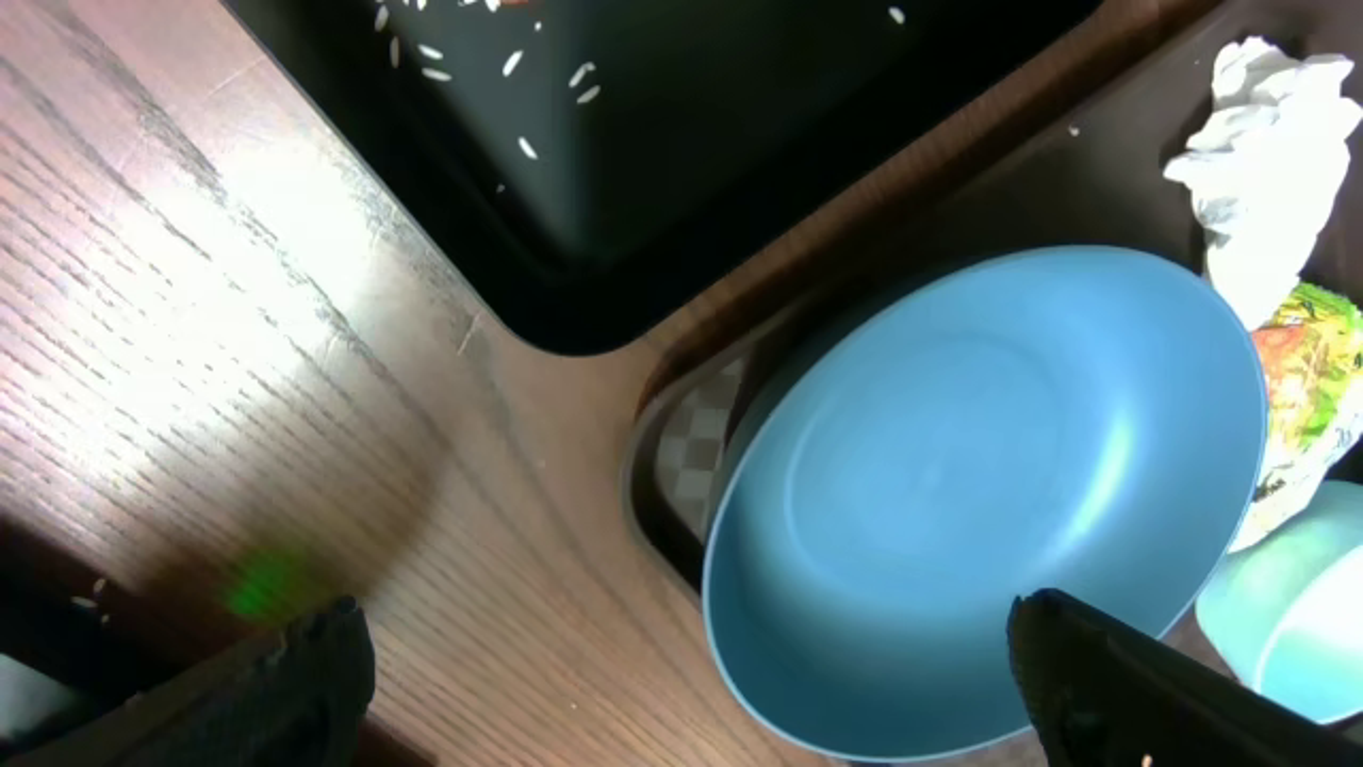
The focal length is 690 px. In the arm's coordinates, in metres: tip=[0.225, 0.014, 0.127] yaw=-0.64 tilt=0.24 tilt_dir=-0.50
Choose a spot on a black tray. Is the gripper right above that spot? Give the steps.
Black tray: at (763, 96)
Where the gripper would land: (597, 363)
Error right in the picture ~ 0.055 m
Error up in the picture ~ 0.065 m
Picture right, in the arm's axes = (cos(yaw), sin(yaw)) = (cos(-0.64), sin(-0.64)) = (0.802, -0.597)
Picture up, in the arm's axes = (-sin(yaw), cos(yaw)) = (0.597, 0.802)
Move = error right * picture right + error up * picture up = 0.055 * (0.802, -0.597) + 0.065 * (0.597, 0.802) = (0.083, 0.019) m
Goal = tip + move = (0.225, 0.014) + (0.083, 0.019) = (0.308, 0.033) m
Length of the move = sqrt(0.083**2 + 0.019**2) = 0.085 m
Lined up (within 0.02 m)? 0.085 >= 0.02, so no
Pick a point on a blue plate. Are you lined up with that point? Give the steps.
Blue plate: at (1006, 450)
Where the gripper would land: (597, 363)
Error right in the picture ~ 0.160 m
Error up in the picture ~ -0.063 m
Picture right, in the arm's axes = (cos(yaw), sin(yaw)) = (cos(-0.64), sin(-0.64)) = (0.802, -0.597)
Picture up, in the arm's axes = (-sin(yaw), cos(yaw)) = (0.597, 0.802)
Move = error right * picture right + error up * picture up = 0.160 * (0.802, -0.597) + (-0.063) * (0.597, 0.802) = (0.091, -0.146) m
Goal = tip + move = (0.225, 0.014) + (0.091, -0.146) = (0.316, -0.132) m
Length of the move = sqrt(0.091**2 + (-0.146)**2) = 0.172 m
Lined up (within 0.02 m)? 0.172 >= 0.02, so no
